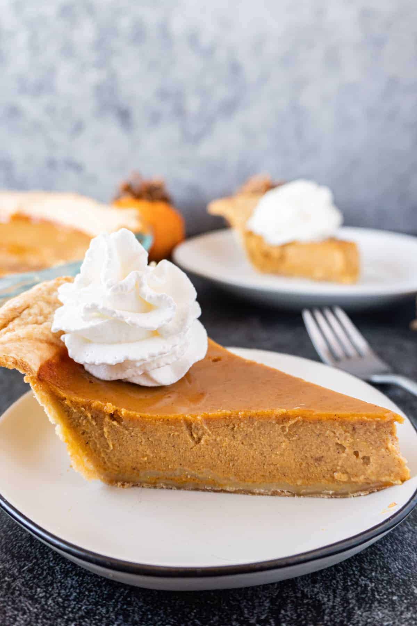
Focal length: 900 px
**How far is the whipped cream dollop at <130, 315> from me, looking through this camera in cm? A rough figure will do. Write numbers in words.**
twenty-nine centimetres

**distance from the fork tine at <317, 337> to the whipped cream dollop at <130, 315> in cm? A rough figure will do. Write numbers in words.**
eleven centimetres

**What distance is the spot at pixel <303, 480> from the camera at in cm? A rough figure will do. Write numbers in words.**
twenty-nine centimetres

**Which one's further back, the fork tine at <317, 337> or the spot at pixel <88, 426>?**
the fork tine at <317, 337>

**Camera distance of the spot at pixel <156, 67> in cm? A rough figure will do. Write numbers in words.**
fifty-four centimetres

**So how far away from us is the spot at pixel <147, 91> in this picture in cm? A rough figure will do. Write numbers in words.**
fifty-five centimetres

